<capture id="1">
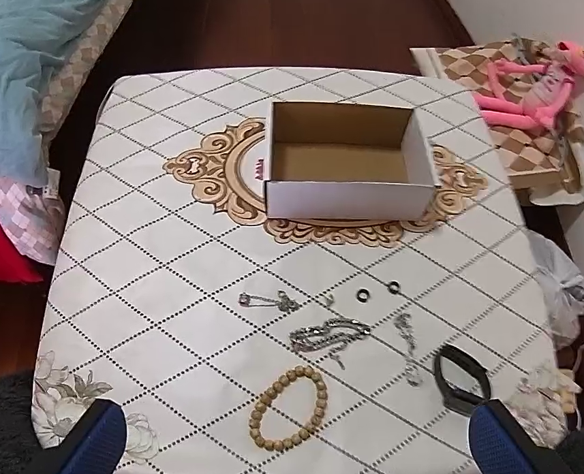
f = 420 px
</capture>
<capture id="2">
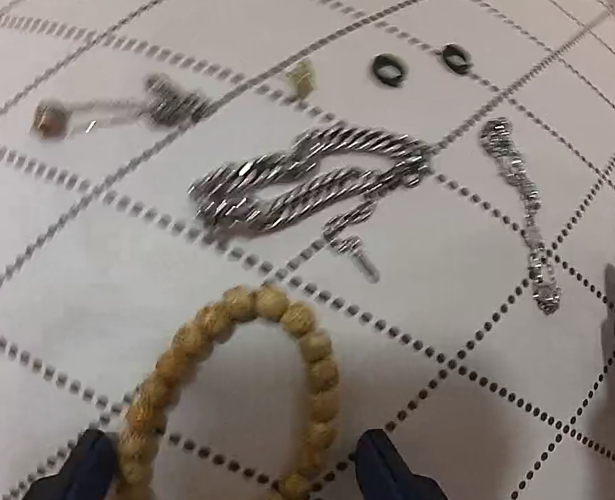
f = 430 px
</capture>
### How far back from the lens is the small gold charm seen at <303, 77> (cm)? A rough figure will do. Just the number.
14

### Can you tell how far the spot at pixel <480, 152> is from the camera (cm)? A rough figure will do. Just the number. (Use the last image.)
15

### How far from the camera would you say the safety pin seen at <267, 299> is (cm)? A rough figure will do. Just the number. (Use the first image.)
42

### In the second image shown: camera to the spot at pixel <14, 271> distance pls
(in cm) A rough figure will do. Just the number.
11

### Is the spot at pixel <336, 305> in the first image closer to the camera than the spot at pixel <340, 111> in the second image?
No

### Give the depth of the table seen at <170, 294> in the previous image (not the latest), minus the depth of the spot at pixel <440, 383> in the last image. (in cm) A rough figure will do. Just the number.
29

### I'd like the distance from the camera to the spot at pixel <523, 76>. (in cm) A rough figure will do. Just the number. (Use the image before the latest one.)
93

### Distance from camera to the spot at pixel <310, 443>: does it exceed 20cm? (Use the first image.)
Yes

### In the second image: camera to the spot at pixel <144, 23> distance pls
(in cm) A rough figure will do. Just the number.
14

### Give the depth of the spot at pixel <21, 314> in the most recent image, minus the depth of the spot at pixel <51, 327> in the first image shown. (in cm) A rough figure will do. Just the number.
-29

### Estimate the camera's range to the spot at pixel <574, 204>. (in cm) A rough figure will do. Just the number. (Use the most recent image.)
16

